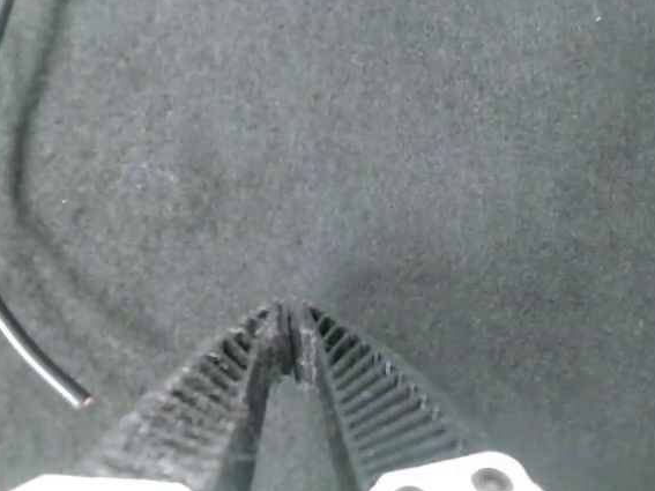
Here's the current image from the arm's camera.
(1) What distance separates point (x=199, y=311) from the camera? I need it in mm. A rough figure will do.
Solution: Roughly 147 mm.
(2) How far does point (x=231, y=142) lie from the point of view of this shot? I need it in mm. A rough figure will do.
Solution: Roughly 149 mm.
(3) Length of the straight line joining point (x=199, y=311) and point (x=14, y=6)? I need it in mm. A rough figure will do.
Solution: Roughly 101 mm.
